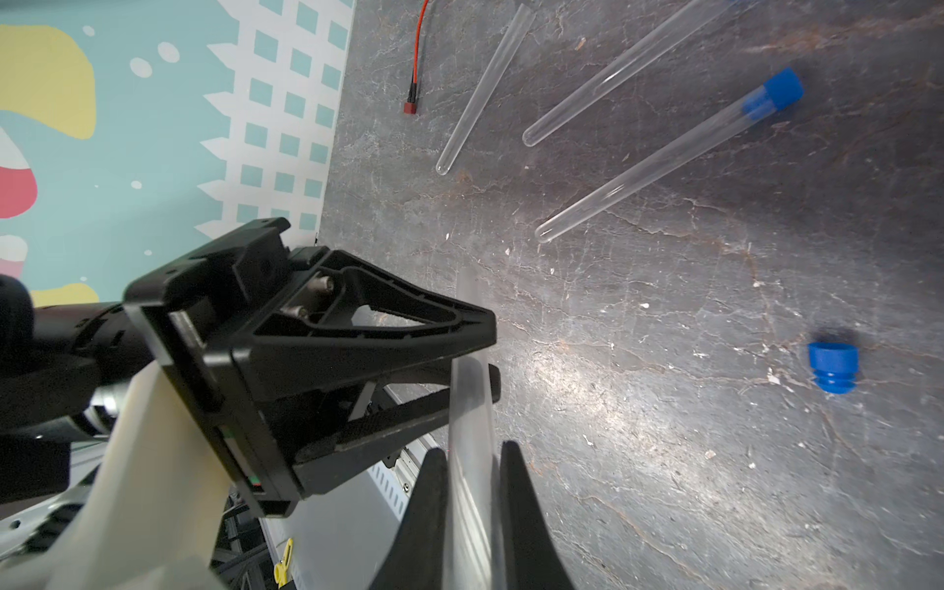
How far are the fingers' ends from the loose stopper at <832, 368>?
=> 18 cm.
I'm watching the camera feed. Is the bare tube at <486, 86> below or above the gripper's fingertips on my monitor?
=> Above.
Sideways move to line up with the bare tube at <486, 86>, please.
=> Right: 2 cm.
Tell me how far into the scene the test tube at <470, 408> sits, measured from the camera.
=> 10 cm.
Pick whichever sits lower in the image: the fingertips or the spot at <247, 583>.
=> The spot at <247, 583>.
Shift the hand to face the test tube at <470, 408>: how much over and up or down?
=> Right: 0 cm, up: 1 cm.
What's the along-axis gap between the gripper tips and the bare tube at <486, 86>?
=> 30 cm.
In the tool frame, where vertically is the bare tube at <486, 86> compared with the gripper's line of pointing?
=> Up: 11 cm.
